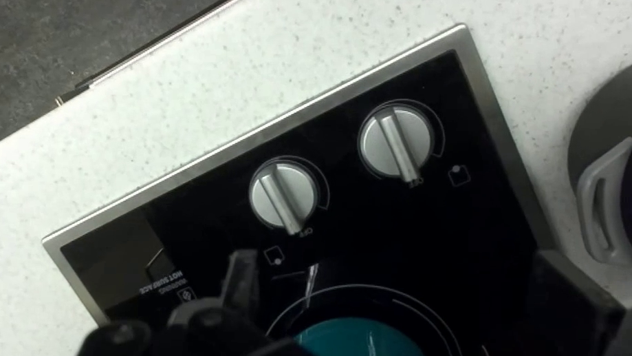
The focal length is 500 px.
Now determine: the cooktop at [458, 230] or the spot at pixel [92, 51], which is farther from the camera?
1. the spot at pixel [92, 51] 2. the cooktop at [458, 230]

1. the spot at pixel [92, 51]

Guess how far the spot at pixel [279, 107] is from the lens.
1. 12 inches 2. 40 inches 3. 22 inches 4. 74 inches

1. 12 inches

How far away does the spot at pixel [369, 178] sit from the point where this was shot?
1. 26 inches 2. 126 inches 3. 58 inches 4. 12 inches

4. 12 inches

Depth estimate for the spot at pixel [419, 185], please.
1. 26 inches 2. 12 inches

2. 12 inches

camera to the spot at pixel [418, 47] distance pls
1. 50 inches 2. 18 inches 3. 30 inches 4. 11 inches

4. 11 inches

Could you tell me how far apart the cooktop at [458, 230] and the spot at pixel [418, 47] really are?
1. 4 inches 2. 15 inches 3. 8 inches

1. 4 inches

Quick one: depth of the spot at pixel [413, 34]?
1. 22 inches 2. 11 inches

2. 11 inches

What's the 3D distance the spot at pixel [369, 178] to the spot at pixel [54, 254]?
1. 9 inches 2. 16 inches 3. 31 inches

1. 9 inches

